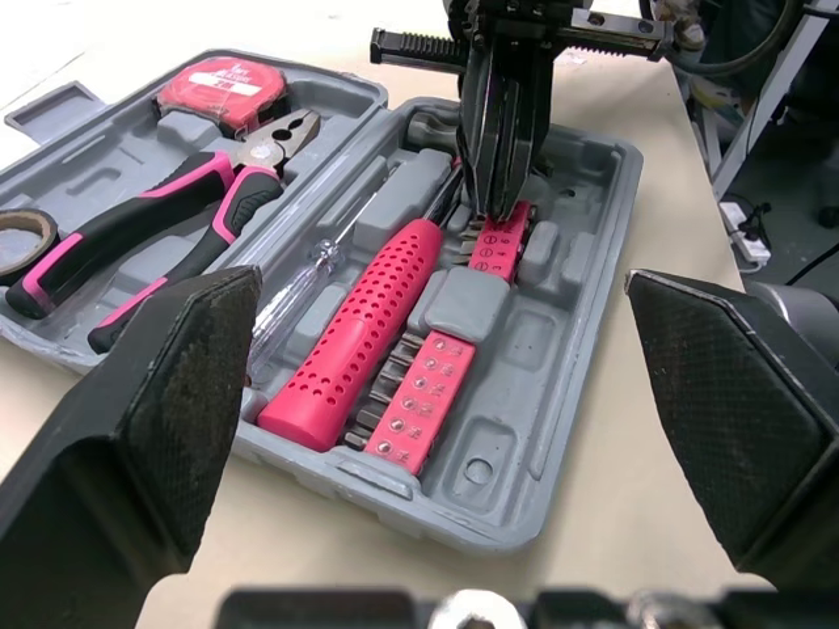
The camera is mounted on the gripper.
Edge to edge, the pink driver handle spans 2.0 cm.
